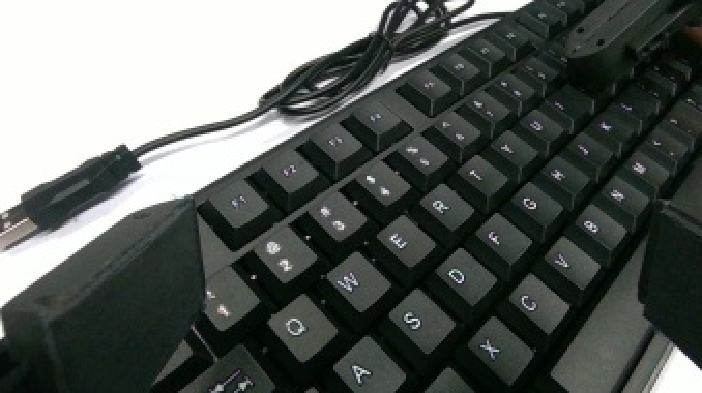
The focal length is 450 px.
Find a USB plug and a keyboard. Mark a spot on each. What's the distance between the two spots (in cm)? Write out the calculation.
USB plug: pixel (59, 199), depth ≈ 13.8 cm
Keyboard: pixel (425, 238), depth ≈ 13.1 cm
Offset in the image plane ≈ 11.4 cm
Depth offset = 13.8 - 13.1 = 0.7 cm
Distance = sqrt(offset in the image plane^2 + depth offset^2) = sqrt(11.4^2 + 0.7^2) = 11.4 cm
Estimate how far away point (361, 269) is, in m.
0.122
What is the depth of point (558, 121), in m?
0.172
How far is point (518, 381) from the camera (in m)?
0.111
